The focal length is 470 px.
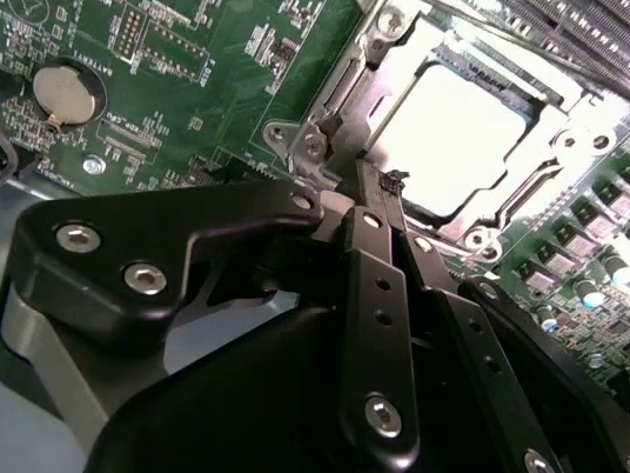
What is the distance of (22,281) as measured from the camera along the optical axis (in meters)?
0.07

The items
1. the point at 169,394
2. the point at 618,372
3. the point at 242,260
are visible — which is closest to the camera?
the point at 169,394

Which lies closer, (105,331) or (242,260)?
(105,331)

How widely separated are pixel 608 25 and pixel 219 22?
115 millimetres

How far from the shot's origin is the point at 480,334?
9.0 centimetres

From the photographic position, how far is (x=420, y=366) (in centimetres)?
8.7

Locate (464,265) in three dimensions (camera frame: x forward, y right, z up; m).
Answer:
(0.184, 0.060, -0.011)

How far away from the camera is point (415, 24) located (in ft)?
0.42

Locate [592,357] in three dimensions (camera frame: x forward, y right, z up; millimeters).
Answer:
(208, 127, -55)

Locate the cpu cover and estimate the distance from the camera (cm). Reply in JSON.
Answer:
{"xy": [397, 32], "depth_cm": 13.1}

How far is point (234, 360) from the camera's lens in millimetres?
71

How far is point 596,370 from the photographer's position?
8.43 inches

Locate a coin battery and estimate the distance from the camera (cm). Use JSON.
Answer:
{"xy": [64, 93], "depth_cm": 15.1}

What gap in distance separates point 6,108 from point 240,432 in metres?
0.16

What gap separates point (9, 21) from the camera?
145 millimetres

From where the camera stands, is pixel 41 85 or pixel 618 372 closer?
pixel 41 85

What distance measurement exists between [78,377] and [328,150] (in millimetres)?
109

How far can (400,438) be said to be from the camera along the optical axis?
62 millimetres

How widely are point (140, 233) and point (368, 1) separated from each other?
9.6 centimetres
